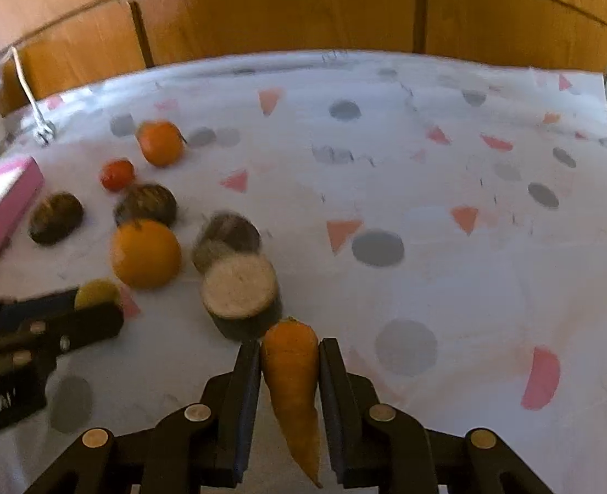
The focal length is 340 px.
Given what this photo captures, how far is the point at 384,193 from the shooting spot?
0.23 meters

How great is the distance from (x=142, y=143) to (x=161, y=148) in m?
0.02

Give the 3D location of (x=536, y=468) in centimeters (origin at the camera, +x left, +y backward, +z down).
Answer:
(-10.3, -9.6, 9.3)

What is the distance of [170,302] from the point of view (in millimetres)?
169

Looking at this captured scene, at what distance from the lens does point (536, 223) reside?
201 millimetres

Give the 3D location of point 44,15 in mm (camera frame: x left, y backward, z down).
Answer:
(395, -314, -369)

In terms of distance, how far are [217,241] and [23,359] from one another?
10.6 cm

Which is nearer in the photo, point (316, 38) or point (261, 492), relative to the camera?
point (261, 492)

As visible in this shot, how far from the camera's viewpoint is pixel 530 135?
28.8 centimetres

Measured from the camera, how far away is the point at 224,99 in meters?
0.30

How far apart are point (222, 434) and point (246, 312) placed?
2.71 inches

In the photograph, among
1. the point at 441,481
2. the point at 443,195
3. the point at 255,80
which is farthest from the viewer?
the point at 255,80

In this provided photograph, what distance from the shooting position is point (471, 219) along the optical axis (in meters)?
0.20

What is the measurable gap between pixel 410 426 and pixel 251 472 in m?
0.07

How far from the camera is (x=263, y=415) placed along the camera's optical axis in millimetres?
127

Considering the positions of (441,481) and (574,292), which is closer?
(441,481)

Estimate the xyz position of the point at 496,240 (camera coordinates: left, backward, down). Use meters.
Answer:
(-0.123, -0.191, -0.005)

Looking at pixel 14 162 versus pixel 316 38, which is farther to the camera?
pixel 316 38

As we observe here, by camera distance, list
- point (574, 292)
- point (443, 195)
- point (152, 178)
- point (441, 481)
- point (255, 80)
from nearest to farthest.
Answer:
point (441, 481) < point (574, 292) < point (443, 195) < point (152, 178) < point (255, 80)

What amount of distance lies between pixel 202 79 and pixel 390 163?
11.60 inches

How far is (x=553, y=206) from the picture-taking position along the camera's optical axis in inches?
8.40

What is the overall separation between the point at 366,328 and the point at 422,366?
32 mm

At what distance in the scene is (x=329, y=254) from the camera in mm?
190
